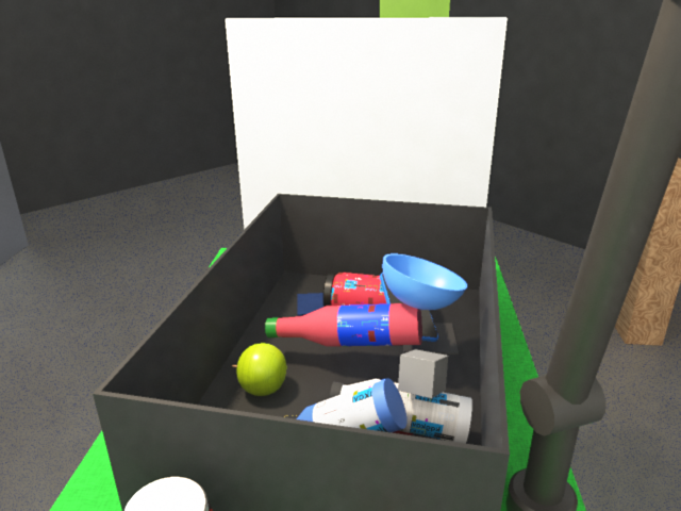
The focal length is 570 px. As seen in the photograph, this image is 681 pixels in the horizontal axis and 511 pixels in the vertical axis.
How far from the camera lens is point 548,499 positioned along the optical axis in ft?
1.956

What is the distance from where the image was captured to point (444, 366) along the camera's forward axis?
0.680 meters

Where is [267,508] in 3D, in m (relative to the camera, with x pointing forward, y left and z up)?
(0.582, 0.075, -0.259)

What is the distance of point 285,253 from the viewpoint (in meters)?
1.139

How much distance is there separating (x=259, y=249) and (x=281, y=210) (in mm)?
131

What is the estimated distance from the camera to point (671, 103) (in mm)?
383

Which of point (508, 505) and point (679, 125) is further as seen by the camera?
point (508, 505)

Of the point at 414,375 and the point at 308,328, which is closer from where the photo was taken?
the point at 414,375

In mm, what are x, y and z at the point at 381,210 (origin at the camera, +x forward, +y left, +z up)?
(1055, -76, 84)

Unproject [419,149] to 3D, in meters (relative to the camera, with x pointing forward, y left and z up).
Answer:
(1.376, -0.192, 0.257)

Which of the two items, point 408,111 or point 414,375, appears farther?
point 408,111

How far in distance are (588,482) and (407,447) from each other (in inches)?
60.35

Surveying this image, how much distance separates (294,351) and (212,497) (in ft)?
1.100

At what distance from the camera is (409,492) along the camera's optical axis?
1.741 feet

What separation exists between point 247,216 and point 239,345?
627 millimetres

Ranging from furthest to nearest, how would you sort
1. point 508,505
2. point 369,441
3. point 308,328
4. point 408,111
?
point 408,111
point 308,328
point 508,505
point 369,441

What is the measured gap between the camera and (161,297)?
2810 millimetres

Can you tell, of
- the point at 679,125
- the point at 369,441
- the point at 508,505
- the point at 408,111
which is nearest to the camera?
the point at 679,125

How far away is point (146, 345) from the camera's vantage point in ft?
2.119

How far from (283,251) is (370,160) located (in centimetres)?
39.5

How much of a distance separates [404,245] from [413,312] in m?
0.300

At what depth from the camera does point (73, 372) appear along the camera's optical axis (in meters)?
2.278

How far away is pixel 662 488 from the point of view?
173.7cm
